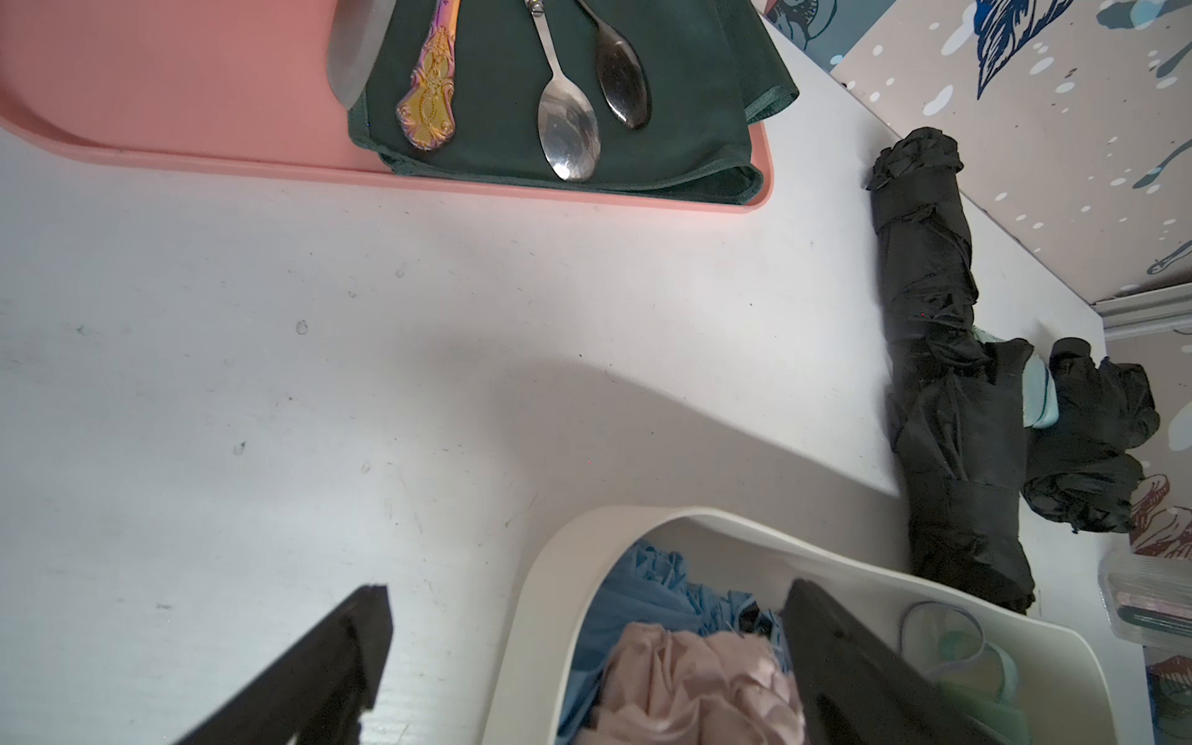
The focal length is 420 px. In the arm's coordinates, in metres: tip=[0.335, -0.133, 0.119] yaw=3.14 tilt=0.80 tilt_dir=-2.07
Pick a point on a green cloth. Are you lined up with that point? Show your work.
Green cloth: pixel (717, 76)
Spot straight below the gripper: (485, 532)
Gap right in the image ≈ 0.135 m
Gap up in the image ≈ 0.262 m
Image right, in the arm's axes = (cos(yaw), sin(yaw)) = (cos(3.14), sin(3.14)) = (-1.000, 0.002)
Image up, in the arm's axes = (-sin(yaw), cos(yaw)) = (-0.002, -1.000)
Move = gap right * image right + gap up * image up = 0.135 * (-1.000, 0.002) + 0.262 * (-0.002, -1.000) = (-0.136, -0.262) m
Target = tip + move = (0.335, -0.133) + (-0.136, -0.262) = (0.199, -0.395) m
Length of the move = sqrt((-0.136)^2 + (-0.262)^2) = 0.295 m
Lined up (within 0.02 m)? 0.295 >= 0.02, so no
